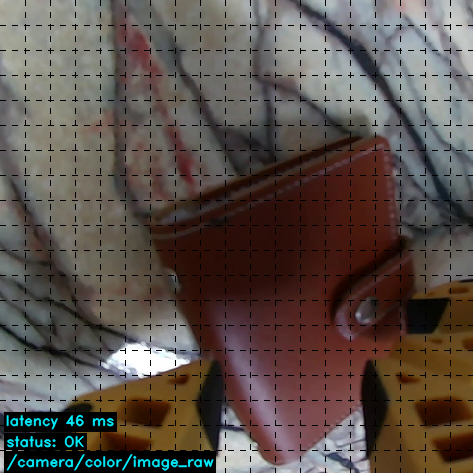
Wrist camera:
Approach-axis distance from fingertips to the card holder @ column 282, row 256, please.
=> about 0.022m
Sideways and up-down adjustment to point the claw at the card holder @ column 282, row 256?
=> 0.003m to the right, then 0.017m up
